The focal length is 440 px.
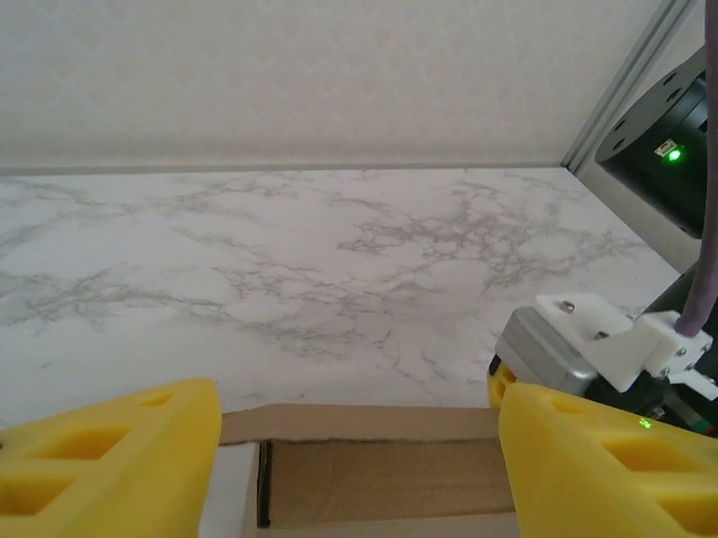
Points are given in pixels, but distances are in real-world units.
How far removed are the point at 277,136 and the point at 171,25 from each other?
201mm

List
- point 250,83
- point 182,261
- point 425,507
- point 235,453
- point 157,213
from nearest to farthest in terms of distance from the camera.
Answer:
point 425,507 → point 235,453 → point 182,261 → point 157,213 → point 250,83

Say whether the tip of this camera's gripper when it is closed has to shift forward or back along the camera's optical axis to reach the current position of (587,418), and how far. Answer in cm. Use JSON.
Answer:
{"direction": "back", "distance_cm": 2.1}

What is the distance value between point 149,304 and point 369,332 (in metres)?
0.228

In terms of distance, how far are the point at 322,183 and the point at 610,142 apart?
48.5 centimetres

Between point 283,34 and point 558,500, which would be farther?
point 283,34

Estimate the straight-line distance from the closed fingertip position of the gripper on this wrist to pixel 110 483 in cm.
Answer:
5.1

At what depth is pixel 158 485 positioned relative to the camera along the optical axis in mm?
70

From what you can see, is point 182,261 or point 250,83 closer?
point 182,261

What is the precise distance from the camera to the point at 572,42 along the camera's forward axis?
711 mm

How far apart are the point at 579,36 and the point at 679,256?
40.5 cm

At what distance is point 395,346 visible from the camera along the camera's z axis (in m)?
0.473

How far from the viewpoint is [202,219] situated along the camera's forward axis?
54.4 centimetres

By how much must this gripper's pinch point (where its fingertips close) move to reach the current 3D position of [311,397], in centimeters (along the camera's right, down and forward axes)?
(-4.4, 9.2, 31.4)

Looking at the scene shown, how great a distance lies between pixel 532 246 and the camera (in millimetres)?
665

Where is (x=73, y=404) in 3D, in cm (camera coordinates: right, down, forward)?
(-23.3, 11.3, 35.7)

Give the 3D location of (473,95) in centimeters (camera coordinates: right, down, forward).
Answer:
(19.3, -28.3, 72.3)

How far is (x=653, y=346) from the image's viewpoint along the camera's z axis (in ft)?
0.541

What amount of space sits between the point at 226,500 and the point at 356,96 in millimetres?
542

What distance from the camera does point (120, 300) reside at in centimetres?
43.5

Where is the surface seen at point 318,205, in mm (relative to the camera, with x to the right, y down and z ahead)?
(-55, -86, 614)

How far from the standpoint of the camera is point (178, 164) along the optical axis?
2.049ft

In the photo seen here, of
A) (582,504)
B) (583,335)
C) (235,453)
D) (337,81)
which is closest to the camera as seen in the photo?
(582,504)

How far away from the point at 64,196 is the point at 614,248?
0.795 m

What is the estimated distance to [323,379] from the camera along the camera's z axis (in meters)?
0.426

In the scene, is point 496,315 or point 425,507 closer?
point 425,507

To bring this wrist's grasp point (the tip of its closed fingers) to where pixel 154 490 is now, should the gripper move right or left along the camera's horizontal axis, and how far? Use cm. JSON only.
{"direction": "left", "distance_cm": 3.3}
